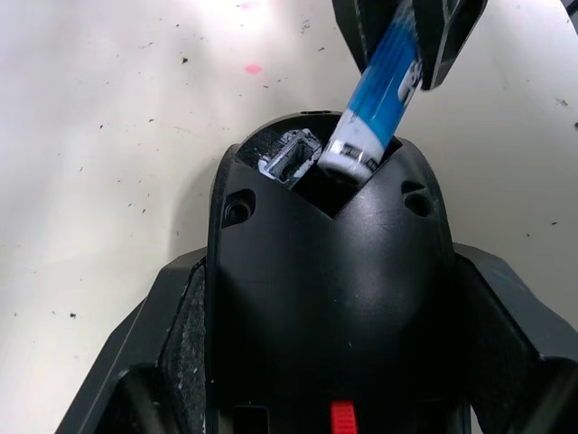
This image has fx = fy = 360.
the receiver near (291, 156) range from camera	8.9 centimeters
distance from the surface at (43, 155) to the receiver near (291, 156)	10.0 centimeters
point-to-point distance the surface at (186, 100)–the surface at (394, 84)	8.3 centimeters
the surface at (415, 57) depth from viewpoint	8.5 centimeters
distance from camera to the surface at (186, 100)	13.5 centimeters
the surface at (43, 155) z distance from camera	12.9 centimeters
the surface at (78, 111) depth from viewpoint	13.6 centimeters
